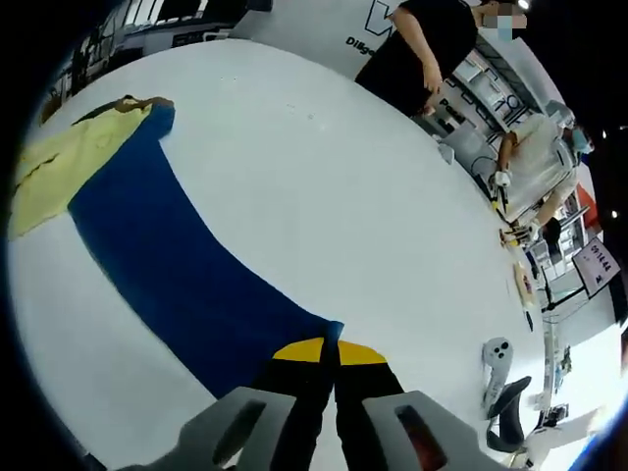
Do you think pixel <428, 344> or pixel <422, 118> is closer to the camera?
Should be pixel <428, 344>.
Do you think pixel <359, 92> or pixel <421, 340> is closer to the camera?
Should be pixel <421, 340>.
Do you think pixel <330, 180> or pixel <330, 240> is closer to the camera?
Should be pixel <330, 240>.
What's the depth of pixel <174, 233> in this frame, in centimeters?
It's roughly 13.4 centimeters from the lens.
